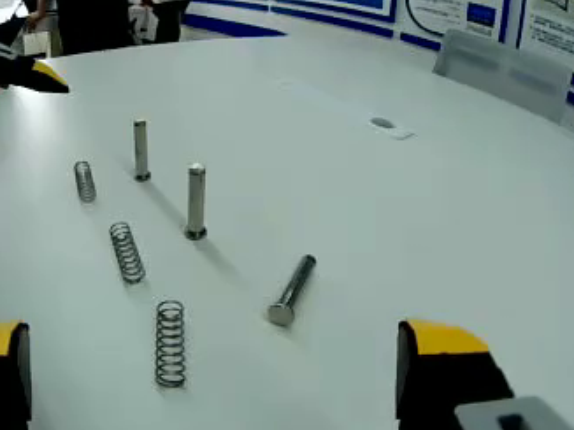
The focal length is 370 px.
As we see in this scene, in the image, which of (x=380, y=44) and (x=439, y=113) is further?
(x=380, y=44)

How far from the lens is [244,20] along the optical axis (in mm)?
2904

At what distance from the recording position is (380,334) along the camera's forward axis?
0.220 metres

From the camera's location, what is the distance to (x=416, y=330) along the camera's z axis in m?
0.107

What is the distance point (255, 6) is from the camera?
2.749m

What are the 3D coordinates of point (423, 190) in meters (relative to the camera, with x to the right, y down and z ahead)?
(0.147, -0.021, 0.379)

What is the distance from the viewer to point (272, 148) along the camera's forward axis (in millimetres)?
414

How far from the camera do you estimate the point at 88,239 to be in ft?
0.804

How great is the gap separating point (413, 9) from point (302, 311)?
223.6 cm

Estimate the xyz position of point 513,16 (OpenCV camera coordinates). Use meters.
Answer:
(1.271, -0.949, 1.503)

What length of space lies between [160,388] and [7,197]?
0.756 feet

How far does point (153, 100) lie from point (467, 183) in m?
0.445

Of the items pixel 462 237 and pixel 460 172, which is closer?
pixel 462 237

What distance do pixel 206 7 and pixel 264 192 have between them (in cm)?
352.8

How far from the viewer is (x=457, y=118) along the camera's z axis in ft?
2.053

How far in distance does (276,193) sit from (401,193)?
0.428 ft

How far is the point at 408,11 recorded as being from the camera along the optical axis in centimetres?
193.4

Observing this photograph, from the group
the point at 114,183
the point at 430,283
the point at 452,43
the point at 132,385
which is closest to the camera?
the point at 132,385

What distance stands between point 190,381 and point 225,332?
0.039 meters

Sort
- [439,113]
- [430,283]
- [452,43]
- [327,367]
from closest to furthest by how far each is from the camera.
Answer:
[327,367] → [430,283] → [439,113] → [452,43]

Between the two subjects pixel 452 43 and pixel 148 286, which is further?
pixel 452 43

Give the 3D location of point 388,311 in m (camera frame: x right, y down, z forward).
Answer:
(0.069, 0.065, 0.236)

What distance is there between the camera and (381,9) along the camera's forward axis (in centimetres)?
204.9
